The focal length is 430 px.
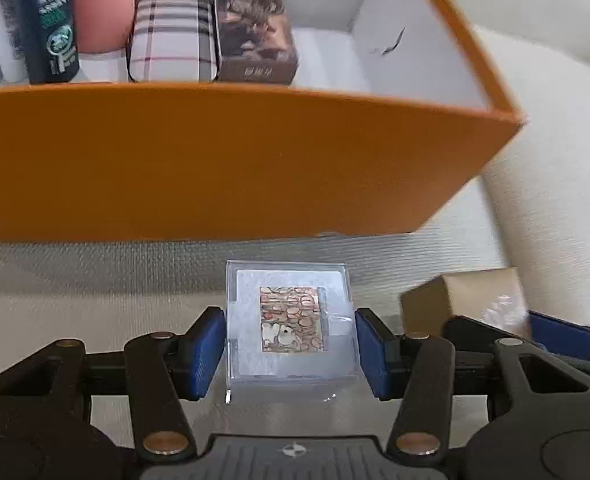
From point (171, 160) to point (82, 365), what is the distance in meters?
0.10

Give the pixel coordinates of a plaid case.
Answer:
(169,40)

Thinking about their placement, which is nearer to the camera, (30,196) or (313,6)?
(30,196)

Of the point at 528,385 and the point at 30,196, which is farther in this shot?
the point at 30,196

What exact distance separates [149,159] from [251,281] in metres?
0.06

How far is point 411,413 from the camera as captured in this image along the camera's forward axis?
0.227ft

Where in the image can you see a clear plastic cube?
(290, 327)

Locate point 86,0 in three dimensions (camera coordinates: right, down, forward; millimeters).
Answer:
(-138, -155, 222)

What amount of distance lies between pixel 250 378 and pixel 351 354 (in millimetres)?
33

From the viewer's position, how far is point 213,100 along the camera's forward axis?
0.13 metres

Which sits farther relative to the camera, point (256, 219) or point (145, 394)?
point (256, 219)

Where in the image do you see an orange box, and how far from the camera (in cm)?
(188, 159), 16.0 cm

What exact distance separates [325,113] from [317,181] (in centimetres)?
4.6

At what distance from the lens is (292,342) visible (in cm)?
13.4

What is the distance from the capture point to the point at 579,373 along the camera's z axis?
0.240 ft

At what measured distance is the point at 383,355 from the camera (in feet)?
0.34

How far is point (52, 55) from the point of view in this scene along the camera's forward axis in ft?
0.71

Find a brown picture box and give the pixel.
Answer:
(255, 38)

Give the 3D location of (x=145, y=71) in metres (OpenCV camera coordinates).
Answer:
(-0.097, -0.108, 0.248)

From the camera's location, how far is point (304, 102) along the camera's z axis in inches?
5.54

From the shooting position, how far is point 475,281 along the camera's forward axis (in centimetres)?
18.3
